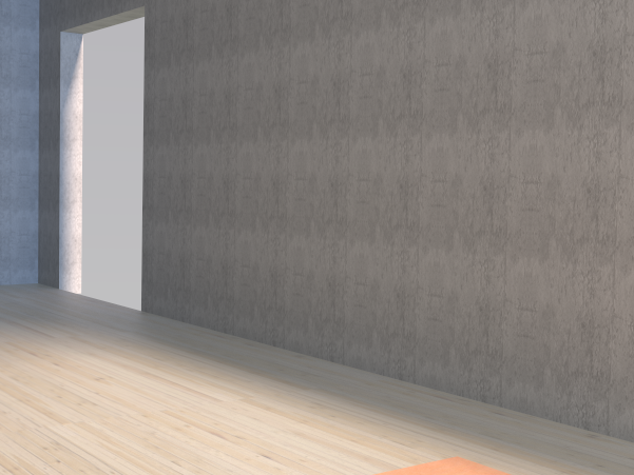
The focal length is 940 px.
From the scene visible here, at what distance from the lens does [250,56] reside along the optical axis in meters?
5.22

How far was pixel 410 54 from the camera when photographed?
421 centimetres

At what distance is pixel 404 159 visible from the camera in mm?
4256

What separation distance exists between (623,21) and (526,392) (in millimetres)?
1446

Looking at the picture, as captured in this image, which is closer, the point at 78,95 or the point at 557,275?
the point at 557,275

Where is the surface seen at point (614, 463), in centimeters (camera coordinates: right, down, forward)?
(97, 74, 310)

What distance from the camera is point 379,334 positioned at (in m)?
4.41

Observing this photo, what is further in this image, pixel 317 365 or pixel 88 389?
pixel 317 365

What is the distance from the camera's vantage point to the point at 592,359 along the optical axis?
137 inches

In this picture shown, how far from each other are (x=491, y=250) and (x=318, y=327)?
1.22 metres

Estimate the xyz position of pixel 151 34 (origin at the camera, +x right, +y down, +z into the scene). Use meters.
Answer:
(-1.09, -1.34, 6.14)

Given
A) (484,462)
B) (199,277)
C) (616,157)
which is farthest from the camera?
(199,277)

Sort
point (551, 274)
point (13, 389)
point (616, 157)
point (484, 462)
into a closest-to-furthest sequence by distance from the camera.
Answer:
1. point (484, 462)
2. point (616, 157)
3. point (551, 274)
4. point (13, 389)

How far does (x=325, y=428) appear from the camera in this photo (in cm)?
342

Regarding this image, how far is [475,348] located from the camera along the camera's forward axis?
3.94m

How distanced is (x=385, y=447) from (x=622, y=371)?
908 mm

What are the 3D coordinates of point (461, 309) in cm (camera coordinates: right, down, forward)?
(61, 30, 400)

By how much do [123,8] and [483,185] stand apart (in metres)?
3.54

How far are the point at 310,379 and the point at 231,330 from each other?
126 centimetres

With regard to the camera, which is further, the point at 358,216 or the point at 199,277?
the point at 199,277

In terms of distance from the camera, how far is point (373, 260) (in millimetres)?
4432

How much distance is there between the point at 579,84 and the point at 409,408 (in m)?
1.41

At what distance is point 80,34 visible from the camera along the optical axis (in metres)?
7.44
